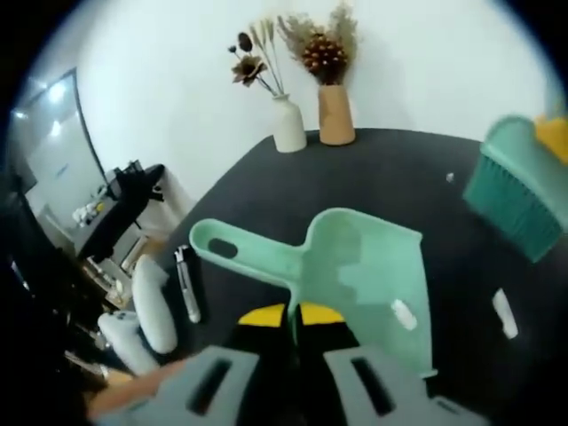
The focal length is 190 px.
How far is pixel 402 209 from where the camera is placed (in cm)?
20.9

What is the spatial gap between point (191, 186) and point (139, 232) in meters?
1.308

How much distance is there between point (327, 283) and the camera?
13.2 centimetres

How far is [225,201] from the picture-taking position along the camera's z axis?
31.0cm

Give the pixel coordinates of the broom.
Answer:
[519,200]

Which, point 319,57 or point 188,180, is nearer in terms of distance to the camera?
point 319,57

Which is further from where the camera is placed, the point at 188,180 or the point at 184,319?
the point at 188,180

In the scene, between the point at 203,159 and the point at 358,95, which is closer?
the point at 358,95

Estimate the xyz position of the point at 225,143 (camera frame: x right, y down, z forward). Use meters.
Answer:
(-0.257, -0.274, 0.643)

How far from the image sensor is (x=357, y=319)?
0.372ft

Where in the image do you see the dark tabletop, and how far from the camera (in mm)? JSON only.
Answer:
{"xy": [355, 169], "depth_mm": 304}

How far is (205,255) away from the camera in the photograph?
0.362ft

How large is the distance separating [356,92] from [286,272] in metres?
0.517

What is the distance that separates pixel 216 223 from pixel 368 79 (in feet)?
1.723

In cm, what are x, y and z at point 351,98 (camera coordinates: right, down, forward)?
(16.3, -32.9, 43.6)

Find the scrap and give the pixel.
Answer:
[503,312]

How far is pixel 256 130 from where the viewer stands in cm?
58.2

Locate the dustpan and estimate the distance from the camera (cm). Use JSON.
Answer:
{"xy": [355, 275], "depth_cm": 13.8}

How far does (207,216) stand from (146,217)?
5.023ft

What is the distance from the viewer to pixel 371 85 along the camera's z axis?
1.277ft

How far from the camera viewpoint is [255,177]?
35.5 centimetres
